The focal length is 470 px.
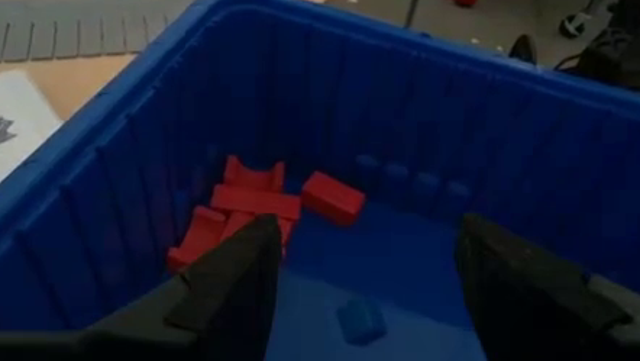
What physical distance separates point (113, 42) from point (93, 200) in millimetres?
474

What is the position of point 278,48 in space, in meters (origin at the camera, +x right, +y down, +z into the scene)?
(-0.037, -0.117, 0.411)

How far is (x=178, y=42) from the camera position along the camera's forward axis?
1.122 ft

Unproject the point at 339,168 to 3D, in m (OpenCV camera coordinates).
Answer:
(0.020, -0.013, 0.485)

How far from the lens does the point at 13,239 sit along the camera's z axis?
23.3cm

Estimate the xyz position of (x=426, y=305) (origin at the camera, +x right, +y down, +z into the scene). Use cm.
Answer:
(10.1, 11.7, 44.8)

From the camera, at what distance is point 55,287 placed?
27.8 centimetres

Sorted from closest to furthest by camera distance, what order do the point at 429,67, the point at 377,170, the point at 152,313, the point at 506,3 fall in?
the point at 152,313
the point at 429,67
the point at 377,170
the point at 506,3

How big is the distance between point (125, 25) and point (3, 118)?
259 millimetres

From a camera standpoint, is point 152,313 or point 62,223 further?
point 62,223

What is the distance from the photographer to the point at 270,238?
0.304ft

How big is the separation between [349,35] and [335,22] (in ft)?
0.054

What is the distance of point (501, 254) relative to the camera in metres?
0.084

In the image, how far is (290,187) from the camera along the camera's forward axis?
503 millimetres

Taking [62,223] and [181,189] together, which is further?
[181,189]

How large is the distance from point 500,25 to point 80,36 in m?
2.374

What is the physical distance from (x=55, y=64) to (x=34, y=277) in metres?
0.480

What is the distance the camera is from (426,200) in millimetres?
478

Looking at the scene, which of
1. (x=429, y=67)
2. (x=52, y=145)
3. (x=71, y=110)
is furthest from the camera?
(x=71, y=110)

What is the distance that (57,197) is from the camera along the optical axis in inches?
10.07

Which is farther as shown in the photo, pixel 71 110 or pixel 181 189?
pixel 71 110

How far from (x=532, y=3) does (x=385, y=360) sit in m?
2.939

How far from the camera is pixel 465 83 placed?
371 mm
